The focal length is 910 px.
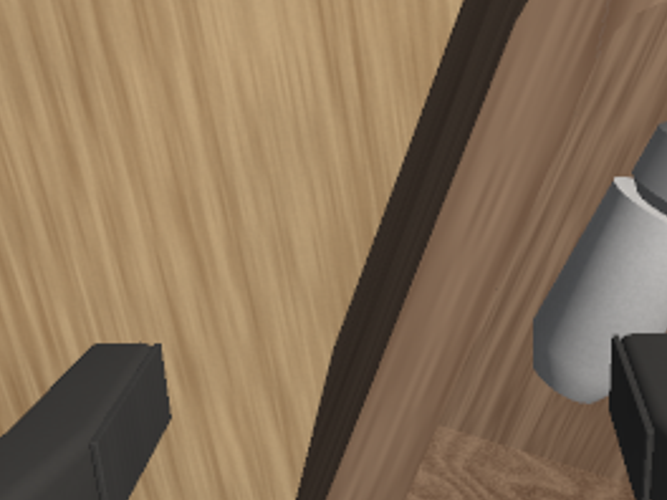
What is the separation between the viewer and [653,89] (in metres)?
0.148

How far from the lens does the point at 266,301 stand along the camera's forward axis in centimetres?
17.6

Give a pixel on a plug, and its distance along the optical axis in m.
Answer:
(637, 256), 0.139 m

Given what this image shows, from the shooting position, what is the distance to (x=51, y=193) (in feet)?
0.566

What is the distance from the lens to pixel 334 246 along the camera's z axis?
170 millimetres

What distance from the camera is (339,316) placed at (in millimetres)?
176
